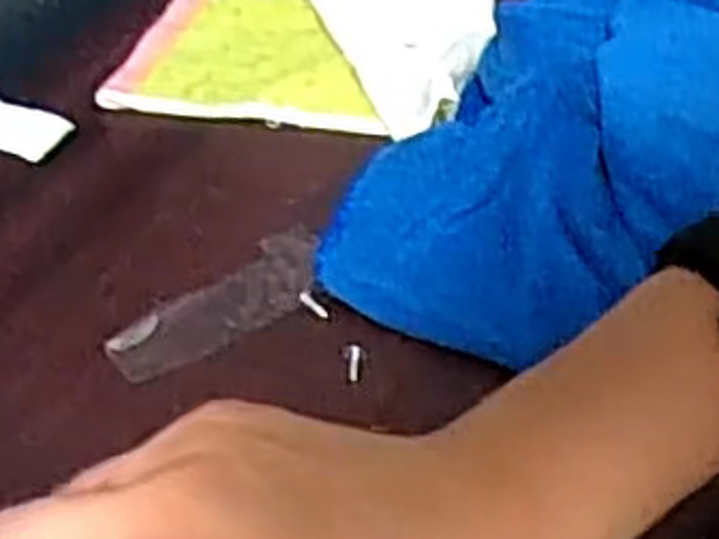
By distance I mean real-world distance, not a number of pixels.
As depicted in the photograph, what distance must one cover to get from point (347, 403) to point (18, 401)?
0.391 ft

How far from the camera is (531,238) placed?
476 mm

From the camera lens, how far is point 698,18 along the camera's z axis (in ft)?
1.748

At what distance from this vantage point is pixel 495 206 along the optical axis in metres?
0.488

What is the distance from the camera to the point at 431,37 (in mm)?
586

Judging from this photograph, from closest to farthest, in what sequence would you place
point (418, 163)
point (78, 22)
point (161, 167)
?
point (418, 163) < point (161, 167) < point (78, 22)

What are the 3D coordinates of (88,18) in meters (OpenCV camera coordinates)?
(-0.146, -0.136, 0.726)

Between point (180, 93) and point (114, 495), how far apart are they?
346mm

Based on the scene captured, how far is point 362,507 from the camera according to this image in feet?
0.976

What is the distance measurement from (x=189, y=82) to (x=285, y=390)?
0.692 feet

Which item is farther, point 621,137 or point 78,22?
point 78,22

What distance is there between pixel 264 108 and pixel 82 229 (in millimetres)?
98

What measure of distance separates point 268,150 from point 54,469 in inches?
7.35

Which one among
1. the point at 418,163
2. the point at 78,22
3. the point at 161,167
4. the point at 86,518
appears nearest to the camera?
the point at 86,518

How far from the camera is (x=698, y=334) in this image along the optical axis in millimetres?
321

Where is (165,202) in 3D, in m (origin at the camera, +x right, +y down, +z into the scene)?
(-0.081, -0.028, 0.562)

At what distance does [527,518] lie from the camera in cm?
30.5

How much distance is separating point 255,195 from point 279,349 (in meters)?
0.107

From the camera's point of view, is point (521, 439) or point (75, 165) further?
point (75, 165)

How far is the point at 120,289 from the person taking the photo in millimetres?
520

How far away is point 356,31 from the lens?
0.613 metres

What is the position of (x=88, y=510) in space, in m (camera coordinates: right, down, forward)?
(-0.059, 0.053, 0.294)

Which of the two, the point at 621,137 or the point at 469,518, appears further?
the point at 621,137
